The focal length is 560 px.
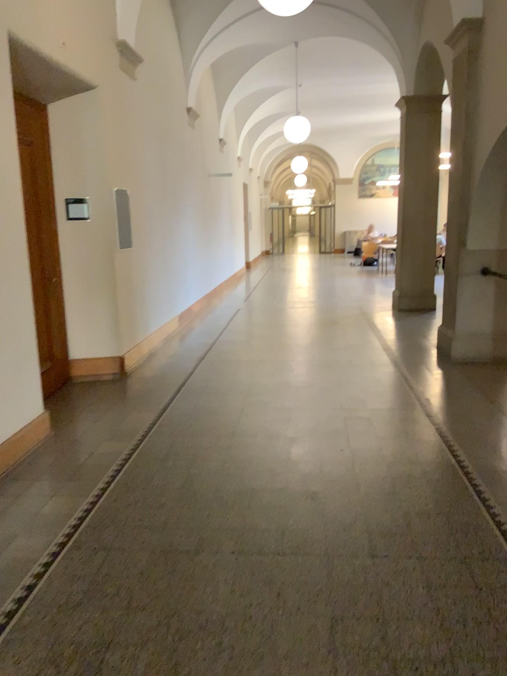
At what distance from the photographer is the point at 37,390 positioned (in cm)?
367

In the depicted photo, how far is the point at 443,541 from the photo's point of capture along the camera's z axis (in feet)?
8.65

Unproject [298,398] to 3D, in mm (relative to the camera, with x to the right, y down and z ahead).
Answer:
(377, 559, 4617)

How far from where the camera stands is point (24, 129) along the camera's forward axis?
4.70 metres

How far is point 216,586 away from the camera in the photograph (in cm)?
233

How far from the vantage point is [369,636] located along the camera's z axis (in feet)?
6.64

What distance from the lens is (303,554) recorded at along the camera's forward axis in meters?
2.55

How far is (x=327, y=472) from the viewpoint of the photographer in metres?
3.36

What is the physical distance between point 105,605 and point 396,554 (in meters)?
1.27

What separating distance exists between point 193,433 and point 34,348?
1223 mm

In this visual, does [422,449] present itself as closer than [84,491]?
No

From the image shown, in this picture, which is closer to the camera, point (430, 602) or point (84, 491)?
point (430, 602)

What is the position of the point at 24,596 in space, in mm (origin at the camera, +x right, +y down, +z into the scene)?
(-931, 1084, 2291)

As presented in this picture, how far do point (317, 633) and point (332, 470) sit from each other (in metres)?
1.41

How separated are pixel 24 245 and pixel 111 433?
4.77ft

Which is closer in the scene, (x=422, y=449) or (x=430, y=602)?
(x=430, y=602)

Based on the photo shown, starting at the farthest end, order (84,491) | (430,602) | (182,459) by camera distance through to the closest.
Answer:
1. (182,459)
2. (84,491)
3. (430,602)

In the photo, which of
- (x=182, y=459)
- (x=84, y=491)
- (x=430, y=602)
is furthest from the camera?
(x=182, y=459)

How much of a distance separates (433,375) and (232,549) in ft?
9.78

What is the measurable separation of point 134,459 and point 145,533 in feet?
2.99

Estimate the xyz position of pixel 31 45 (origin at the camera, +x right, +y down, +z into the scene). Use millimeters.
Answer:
(-1514, -1960, 3861)

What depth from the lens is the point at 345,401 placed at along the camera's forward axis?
14.9 feet

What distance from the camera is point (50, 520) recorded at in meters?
2.91
